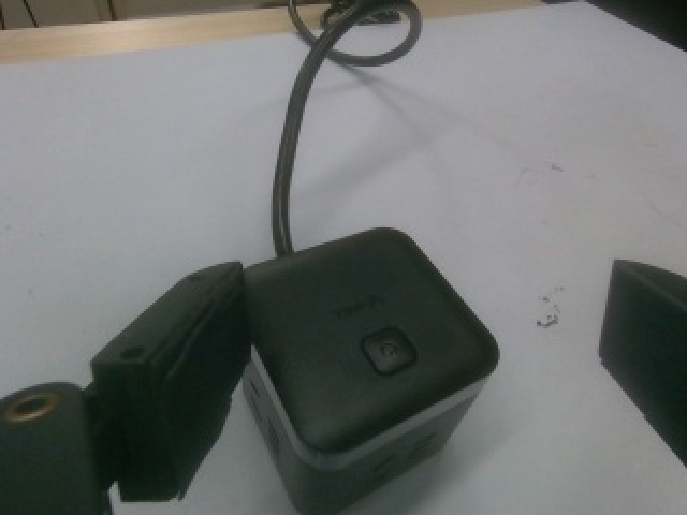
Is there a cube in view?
yep
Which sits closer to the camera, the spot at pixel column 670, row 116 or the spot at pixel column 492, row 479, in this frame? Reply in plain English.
The spot at pixel column 492, row 479.
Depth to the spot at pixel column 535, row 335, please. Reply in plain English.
It's 0.200 metres away.
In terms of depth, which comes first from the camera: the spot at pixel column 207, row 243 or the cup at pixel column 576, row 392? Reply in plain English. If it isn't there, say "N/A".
N/A
